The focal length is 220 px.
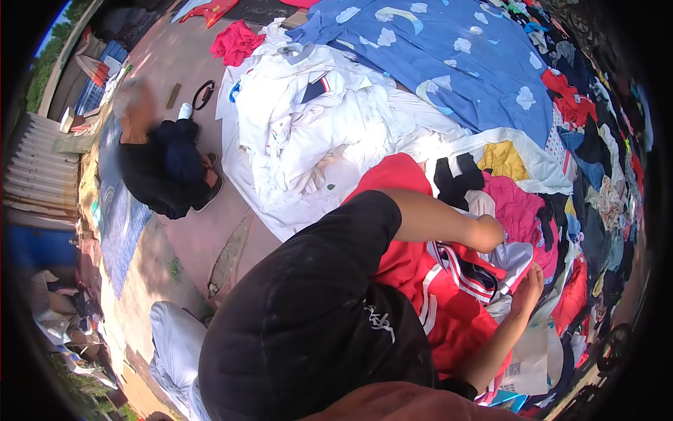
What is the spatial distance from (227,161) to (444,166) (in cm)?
114.4

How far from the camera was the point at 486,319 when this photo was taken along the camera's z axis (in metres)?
0.431

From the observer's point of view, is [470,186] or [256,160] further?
[256,160]

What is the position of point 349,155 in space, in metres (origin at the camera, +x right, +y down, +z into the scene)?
(0.080, -0.203, 0.960)

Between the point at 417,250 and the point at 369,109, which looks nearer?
the point at 417,250

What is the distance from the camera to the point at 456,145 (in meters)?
0.832

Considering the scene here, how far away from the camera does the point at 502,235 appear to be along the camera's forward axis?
397mm

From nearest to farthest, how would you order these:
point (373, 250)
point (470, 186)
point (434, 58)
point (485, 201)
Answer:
1. point (373, 250)
2. point (485, 201)
3. point (470, 186)
4. point (434, 58)

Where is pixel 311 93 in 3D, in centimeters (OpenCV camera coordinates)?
(-7.8, -39.6, 73.3)

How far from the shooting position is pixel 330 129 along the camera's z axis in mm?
843

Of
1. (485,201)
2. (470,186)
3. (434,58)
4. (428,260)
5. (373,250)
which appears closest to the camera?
(373,250)

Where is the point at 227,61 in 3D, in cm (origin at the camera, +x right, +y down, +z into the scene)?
(-76.1, -100.9, 119.3)

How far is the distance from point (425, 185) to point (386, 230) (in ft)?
0.611

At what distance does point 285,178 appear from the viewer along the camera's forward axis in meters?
0.914

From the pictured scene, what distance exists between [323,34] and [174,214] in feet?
4.279

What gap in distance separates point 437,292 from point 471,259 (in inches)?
8.95

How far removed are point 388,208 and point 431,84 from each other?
2.863 ft

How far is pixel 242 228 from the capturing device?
105.1 centimetres

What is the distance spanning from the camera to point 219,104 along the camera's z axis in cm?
119.4

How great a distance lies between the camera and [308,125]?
0.822 meters

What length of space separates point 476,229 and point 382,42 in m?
1.111

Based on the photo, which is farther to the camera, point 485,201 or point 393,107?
point 393,107

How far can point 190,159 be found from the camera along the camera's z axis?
943 mm
